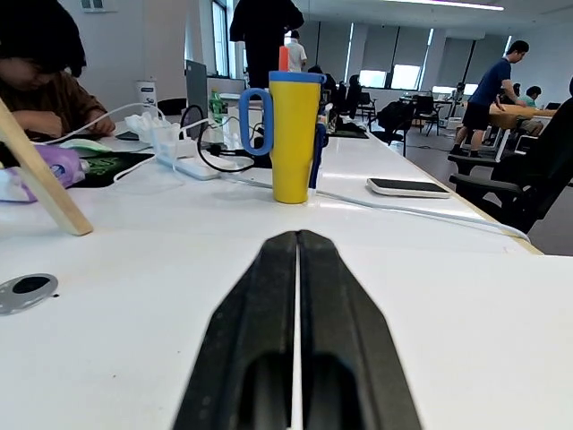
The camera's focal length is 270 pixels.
Quick one: depth of the spot at pixel column 124, row 157? Tell me briefly. -> Estimated at 28.6 in.
Out of the spot at pixel column 169, row 322 and the spot at pixel column 136, row 184, which one is the farther away? Answer in a sentence. -> It would be the spot at pixel column 136, row 184.
How far back from the spot at pixel column 428, row 278 is the spot at pixel column 295, row 126 along the optical axis? Tell me briefly. -> Just about 4.8 in.
Calculate the distance from the spot at pixel column 169, row 322 to the spot at pixel column 295, row 126. Tell me briefly. -> Roughly 13.1 in.
